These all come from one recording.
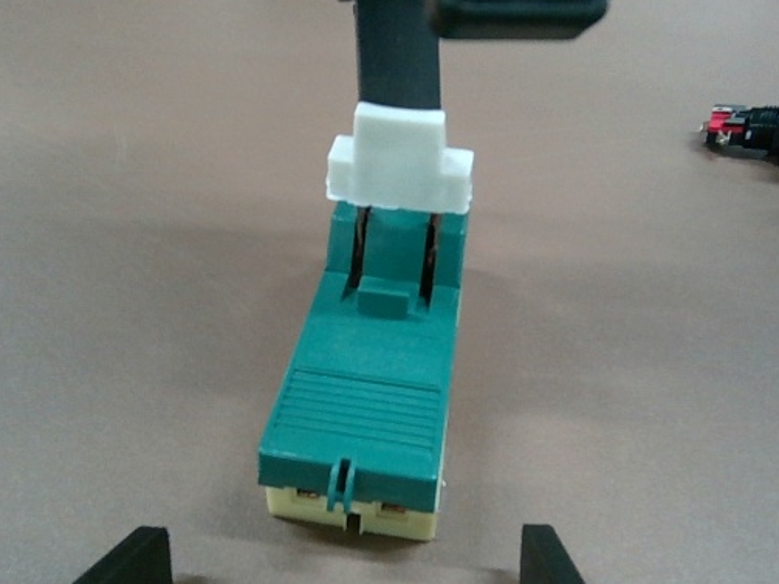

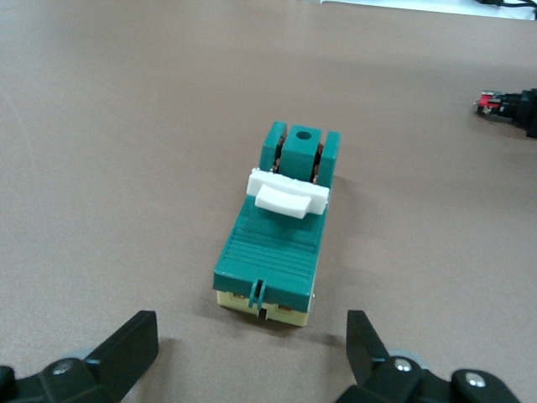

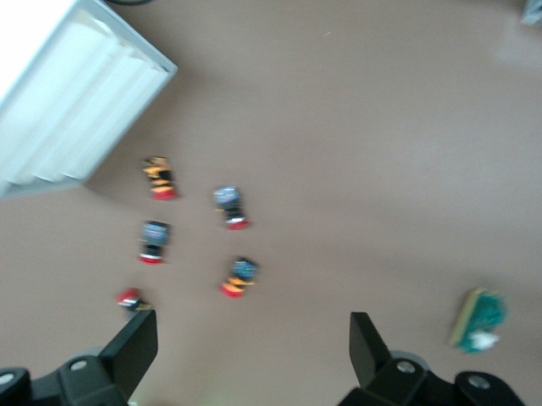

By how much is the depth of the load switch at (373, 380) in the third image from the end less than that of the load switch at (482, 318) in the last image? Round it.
46 centimeters.
